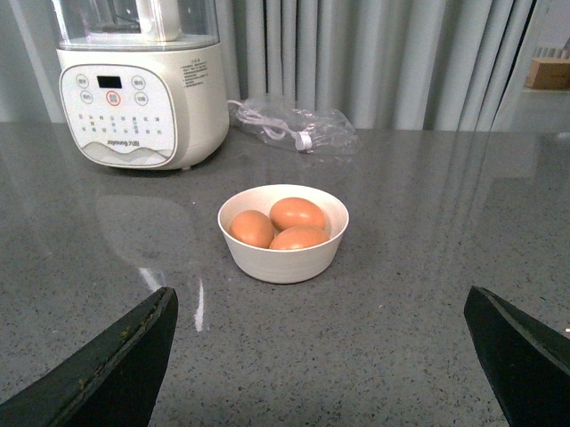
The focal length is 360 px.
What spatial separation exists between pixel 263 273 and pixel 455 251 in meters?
0.198

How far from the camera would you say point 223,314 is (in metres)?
0.280

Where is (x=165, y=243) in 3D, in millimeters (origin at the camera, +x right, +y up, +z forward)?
(-125, -26, 366)

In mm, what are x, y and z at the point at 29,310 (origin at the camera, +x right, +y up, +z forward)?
(-207, -75, 284)

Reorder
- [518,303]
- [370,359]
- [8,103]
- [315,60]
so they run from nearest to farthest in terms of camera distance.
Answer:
[370,359] → [518,303] → [315,60] → [8,103]

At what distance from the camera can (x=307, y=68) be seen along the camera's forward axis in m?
0.662

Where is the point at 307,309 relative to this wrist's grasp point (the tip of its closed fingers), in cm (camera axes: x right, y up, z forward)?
(1.0, -5.1, 18.6)

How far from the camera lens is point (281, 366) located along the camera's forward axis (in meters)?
0.241

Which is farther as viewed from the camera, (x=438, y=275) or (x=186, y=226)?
(x=186, y=226)

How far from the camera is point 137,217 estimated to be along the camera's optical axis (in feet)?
1.347

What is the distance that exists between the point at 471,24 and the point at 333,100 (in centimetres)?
26.7

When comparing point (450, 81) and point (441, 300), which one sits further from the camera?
point (450, 81)

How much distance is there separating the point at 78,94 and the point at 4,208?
166 mm

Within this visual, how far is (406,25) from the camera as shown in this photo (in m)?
0.643

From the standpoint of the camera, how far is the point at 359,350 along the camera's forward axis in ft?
0.823

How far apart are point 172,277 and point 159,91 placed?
0.240 metres

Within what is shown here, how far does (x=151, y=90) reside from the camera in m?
0.428

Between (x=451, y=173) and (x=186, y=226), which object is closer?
(x=186, y=226)

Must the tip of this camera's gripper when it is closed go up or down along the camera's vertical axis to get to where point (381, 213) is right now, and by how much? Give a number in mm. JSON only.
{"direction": "up", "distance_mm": 27}

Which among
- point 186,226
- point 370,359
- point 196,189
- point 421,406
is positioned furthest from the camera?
point 196,189

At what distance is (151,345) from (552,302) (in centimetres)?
33.3

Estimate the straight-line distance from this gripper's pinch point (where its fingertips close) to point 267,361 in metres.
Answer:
0.164

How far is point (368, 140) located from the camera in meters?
0.654

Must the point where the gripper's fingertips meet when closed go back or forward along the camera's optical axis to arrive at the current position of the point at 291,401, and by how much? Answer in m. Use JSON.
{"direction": "forward", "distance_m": 0.118}

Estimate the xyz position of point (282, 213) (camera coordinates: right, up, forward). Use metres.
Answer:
(-0.003, 0.004, 0.347)

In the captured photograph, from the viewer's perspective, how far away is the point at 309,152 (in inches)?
23.32

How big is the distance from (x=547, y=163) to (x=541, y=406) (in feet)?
2.024
